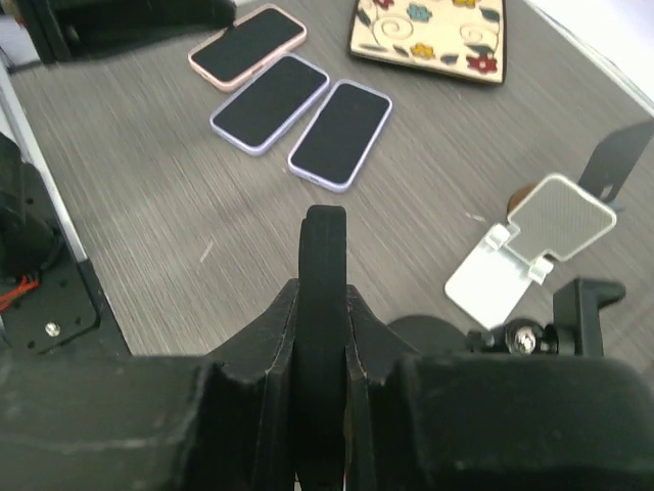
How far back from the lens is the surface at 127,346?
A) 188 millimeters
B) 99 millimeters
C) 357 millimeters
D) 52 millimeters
C) 357 millimeters
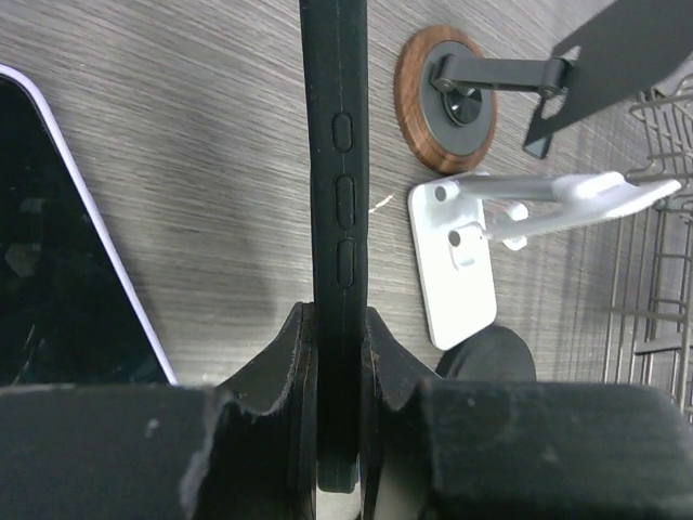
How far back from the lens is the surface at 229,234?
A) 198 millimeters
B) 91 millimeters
A) 198 millimeters
